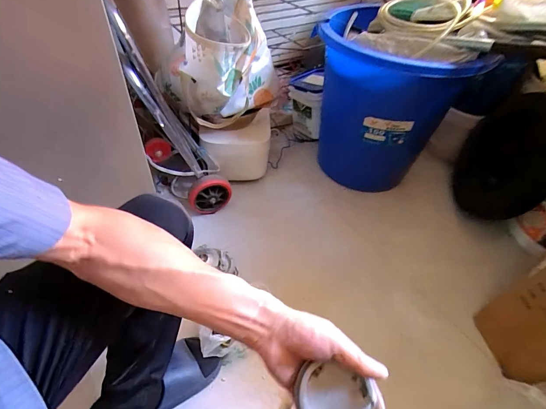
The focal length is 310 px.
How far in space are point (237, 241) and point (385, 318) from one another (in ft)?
1.555

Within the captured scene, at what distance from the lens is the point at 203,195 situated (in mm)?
957

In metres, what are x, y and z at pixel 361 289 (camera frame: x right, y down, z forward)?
(0.257, 0.248, 0.957)

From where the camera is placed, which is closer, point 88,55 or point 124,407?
point 88,55

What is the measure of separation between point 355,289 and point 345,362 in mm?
639

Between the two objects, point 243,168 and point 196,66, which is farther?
point 243,168

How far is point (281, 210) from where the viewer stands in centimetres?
108.9

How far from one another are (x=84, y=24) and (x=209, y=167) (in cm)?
53.2

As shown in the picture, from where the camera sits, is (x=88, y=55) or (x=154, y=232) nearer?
(x=154, y=232)

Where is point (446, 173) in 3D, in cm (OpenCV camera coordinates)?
(67.0, -12.3, 125.0)

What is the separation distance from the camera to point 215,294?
0.359 metres

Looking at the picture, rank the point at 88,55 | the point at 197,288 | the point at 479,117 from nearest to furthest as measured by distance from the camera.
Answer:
the point at 197,288 < the point at 88,55 < the point at 479,117

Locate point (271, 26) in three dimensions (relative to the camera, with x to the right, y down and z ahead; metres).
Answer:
(-0.007, -0.763, 1.303)

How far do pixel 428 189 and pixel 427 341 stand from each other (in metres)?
0.591

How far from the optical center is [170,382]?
0.647 meters

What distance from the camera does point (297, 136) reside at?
1.409 metres

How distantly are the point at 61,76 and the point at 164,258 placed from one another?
43.6 cm

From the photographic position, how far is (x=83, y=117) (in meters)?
0.592

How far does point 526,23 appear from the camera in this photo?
27.70 inches

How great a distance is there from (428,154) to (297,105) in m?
0.560

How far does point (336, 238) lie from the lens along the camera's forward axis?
1.033m

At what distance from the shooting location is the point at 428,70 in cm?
77.3

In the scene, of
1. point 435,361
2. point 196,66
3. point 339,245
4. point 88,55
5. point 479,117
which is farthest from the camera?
point 479,117
